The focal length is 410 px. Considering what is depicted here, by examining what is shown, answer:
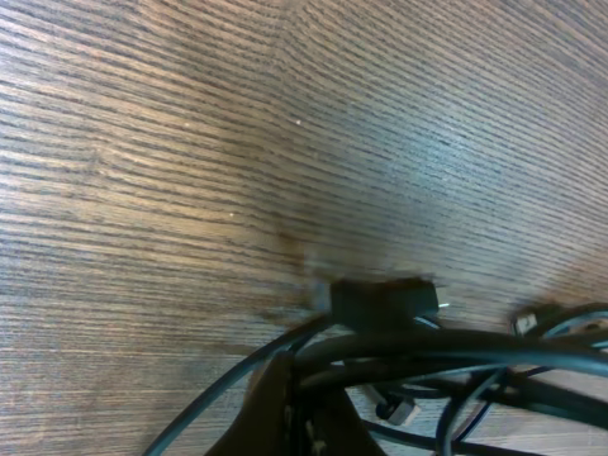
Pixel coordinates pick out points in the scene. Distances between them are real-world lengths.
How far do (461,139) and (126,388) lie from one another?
0.454 feet

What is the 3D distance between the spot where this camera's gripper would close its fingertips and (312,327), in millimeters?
52

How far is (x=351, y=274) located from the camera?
0.146 metres

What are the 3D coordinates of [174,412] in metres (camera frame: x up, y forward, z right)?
(-0.063, 0.140, -0.045)

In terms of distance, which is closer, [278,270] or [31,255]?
[31,255]

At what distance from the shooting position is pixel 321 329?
0.486 feet

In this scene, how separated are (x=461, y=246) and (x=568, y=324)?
0.299 feet

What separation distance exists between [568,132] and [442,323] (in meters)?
0.092

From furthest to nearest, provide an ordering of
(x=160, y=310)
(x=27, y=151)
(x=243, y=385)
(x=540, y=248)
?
(x=540, y=248), (x=243, y=385), (x=160, y=310), (x=27, y=151)

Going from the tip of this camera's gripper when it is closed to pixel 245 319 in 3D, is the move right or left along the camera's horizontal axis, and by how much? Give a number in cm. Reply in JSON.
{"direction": "left", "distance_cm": 1.9}

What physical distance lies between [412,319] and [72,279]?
113mm

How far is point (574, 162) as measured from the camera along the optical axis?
169 mm

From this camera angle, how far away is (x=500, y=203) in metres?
0.162

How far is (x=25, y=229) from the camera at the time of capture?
0.101m

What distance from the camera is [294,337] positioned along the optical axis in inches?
5.72

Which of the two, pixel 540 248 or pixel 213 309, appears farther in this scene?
pixel 540 248

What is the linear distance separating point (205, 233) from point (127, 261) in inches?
0.89

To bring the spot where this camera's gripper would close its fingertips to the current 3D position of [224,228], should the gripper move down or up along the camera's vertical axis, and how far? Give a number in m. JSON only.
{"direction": "up", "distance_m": 0.034}

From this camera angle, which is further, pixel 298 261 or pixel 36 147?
pixel 298 261

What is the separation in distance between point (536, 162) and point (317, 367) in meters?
0.129

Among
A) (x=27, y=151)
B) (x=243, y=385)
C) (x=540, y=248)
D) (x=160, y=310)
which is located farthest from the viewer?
(x=540, y=248)

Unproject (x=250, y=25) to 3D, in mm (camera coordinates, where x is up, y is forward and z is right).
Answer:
(51, 103, -14)

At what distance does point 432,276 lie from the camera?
163mm

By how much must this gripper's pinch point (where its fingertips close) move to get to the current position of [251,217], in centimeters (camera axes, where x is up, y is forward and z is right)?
(3.7, 2.8, -1.5)

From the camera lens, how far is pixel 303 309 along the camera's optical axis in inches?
5.67

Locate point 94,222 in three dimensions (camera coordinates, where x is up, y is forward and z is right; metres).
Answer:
(0.001, 0.107, -0.055)

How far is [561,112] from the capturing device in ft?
0.510
